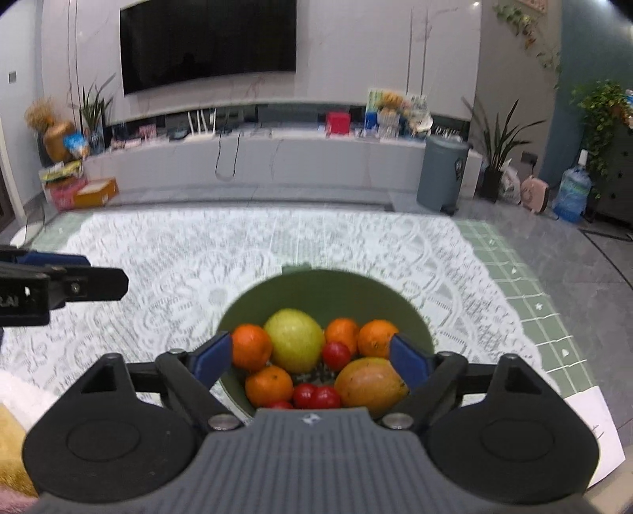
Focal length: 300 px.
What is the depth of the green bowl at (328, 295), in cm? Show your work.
Actual span ~ 18.2 cm
Edges: (240, 296), (419, 315)
Apparent span = sqrt((419 - 240)**2 + (315 - 296)**2) = 180 px
Distance = focal length * actual span / apparent span = 300 * 18.2 / 180 = 30.3 cm
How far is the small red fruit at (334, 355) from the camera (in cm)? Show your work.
Actual span ~ 2.8 cm
Edges: (325, 364), (346, 345)
Apparent span = sqrt((346 - 325)**2 + (364 - 345)**2) = 28 px
Distance = focal length * actual span / apparent span = 300 * 2.8 / 28 = 30.0 cm
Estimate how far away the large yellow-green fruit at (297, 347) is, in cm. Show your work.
Actual span ~ 6.8 cm
Edges: (288, 309), (303, 372)
Apparent span = sqrt((303 - 288)**2 + (372 - 309)**2) = 65 px
Distance = focal length * actual span / apparent span = 300 * 6.8 / 65 = 31.4 cm
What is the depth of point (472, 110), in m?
1.595
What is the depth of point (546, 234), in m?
1.462
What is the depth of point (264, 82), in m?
1.599
